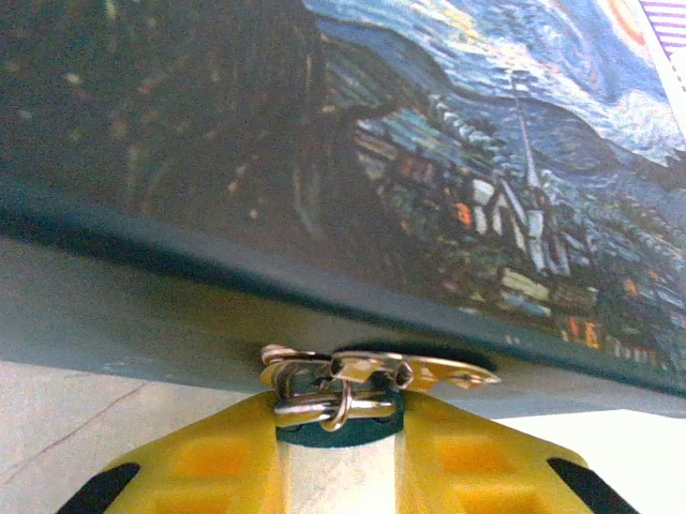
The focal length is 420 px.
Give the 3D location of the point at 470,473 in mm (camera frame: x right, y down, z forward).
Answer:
(19, 31, 60)

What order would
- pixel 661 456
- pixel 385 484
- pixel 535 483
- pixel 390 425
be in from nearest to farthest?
pixel 535 483 < pixel 390 425 < pixel 385 484 < pixel 661 456

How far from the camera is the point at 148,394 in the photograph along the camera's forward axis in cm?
10.0

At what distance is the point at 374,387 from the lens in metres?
0.08

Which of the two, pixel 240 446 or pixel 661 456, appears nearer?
pixel 240 446

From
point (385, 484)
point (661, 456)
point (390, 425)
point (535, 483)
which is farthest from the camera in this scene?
point (661, 456)

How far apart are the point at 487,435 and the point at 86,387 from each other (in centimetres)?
8.5

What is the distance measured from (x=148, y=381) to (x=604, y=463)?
19.1 centimetres

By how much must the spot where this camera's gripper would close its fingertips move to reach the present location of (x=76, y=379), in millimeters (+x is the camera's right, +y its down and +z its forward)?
(-59, -8, 1)

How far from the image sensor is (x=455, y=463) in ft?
0.22

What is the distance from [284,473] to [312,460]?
3.6 centimetres

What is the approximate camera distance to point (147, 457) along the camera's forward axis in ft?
0.21

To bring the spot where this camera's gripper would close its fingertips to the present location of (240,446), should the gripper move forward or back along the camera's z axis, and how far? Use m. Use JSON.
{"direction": "back", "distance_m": 0.023}

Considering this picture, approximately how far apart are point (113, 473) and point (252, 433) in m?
0.02

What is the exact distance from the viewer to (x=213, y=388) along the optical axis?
0.344ft

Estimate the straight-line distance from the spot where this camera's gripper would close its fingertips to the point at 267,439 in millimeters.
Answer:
26

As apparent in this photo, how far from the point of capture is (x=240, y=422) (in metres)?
0.08

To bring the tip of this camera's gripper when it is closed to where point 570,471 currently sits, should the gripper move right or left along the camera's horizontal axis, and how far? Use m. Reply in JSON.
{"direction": "right", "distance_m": 0.033}

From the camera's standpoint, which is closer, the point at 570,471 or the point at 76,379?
the point at 570,471

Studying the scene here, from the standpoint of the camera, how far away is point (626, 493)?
18.3 centimetres

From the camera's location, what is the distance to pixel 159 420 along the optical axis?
100 mm

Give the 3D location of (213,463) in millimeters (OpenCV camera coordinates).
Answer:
(-21, 35, 72)

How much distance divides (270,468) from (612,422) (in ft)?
0.63

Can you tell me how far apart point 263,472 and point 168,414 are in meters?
0.05

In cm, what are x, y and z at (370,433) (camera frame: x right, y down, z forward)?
(0.7, 3.6, 8.8)

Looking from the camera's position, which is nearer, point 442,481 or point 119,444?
point 442,481

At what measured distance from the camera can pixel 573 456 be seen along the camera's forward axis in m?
0.06
